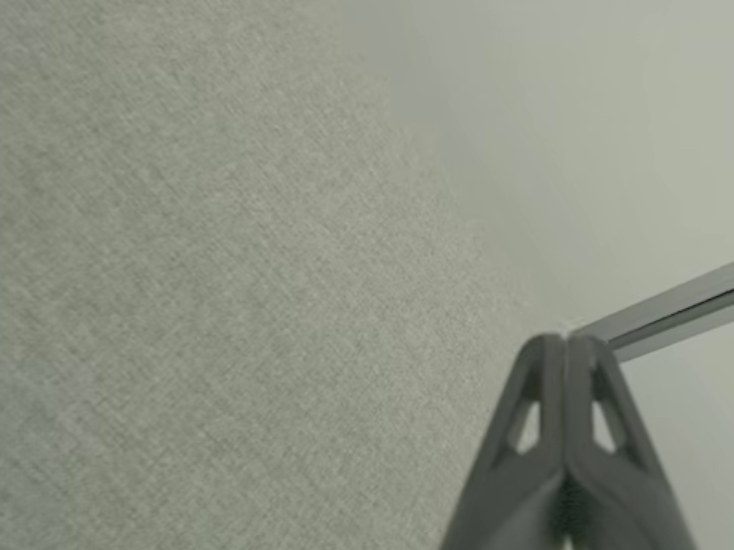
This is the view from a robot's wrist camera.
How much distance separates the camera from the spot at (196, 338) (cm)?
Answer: 23.6 centimeters.
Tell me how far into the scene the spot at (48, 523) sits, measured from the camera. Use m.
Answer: 0.185 meters.
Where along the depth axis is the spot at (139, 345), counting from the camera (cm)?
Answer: 22.1 centimeters.
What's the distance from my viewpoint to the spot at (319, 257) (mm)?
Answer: 293 millimeters.
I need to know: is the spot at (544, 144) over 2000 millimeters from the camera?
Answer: No.
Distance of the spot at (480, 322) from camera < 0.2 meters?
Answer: No.
